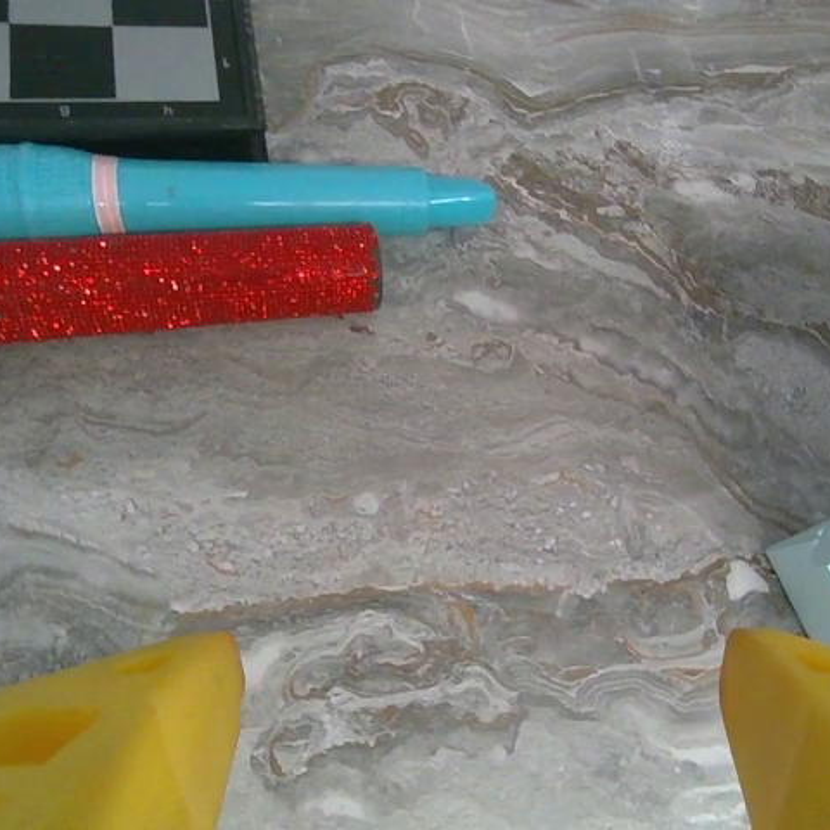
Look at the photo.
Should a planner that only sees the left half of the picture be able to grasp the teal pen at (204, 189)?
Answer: Yes.
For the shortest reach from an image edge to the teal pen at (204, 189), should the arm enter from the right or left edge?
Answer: Left.
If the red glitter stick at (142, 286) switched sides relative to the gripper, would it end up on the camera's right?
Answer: Yes.
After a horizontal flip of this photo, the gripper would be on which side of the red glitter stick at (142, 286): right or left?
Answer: Left.
